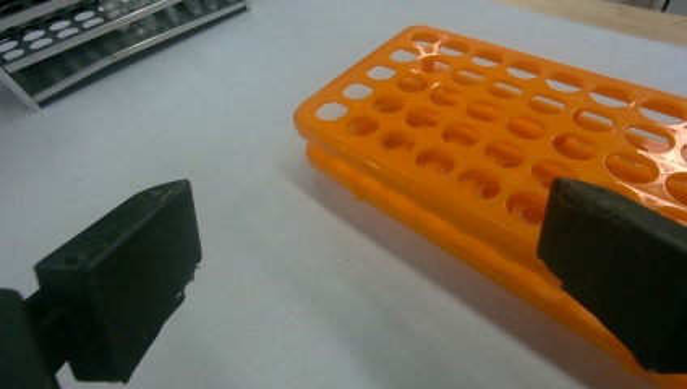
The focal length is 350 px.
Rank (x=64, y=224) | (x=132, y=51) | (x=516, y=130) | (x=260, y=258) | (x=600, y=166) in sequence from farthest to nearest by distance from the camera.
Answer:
1. (x=132, y=51)
2. (x=64, y=224)
3. (x=260, y=258)
4. (x=516, y=130)
5. (x=600, y=166)

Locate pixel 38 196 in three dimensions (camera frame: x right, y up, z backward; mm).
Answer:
(-218, -2, -250)

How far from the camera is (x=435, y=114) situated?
0.604 ft

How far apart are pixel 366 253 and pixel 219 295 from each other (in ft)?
0.267

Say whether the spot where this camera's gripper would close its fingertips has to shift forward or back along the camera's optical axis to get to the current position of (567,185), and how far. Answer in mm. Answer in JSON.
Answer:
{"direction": "back", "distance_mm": 34}

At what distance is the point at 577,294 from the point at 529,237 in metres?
0.057

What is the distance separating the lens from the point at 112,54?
340 mm

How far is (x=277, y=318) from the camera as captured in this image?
17.5 cm

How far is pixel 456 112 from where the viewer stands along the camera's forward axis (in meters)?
0.182

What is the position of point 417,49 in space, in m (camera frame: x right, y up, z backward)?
(0.048, 0.093, -0.225)

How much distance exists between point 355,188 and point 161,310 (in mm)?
132

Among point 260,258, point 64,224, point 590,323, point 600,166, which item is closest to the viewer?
point 590,323

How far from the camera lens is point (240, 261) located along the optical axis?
19.8cm

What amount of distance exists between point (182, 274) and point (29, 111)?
0.361 meters

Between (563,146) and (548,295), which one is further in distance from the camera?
(563,146)

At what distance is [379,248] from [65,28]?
1.151 ft

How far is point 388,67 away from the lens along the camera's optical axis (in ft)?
0.708

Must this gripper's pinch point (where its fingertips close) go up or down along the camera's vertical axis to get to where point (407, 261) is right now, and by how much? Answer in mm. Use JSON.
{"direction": "down", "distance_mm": 29}

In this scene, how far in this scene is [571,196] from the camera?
7.6cm

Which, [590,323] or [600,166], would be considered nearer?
[590,323]

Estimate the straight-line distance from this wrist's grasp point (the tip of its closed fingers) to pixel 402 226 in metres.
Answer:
0.092

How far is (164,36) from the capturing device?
0.361m

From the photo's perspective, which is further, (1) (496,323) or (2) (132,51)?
(2) (132,51)

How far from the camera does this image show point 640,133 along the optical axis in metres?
0.162

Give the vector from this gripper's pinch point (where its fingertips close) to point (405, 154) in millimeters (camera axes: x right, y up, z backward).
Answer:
(21, 25, -55)

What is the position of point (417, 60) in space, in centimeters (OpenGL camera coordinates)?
(4.6, 8.2, -21.7)

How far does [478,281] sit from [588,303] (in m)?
0.101
